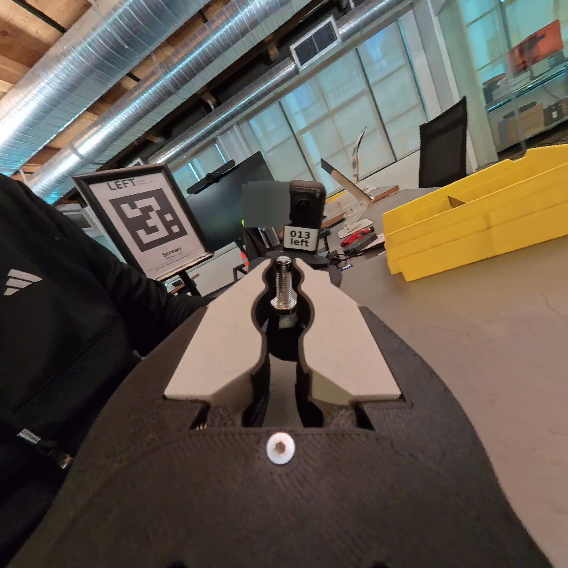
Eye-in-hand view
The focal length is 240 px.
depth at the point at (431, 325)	12 inches
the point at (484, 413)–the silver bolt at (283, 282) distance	8 inches
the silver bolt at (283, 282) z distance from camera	6 inches
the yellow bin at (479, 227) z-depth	14 inches
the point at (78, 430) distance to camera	9 inches
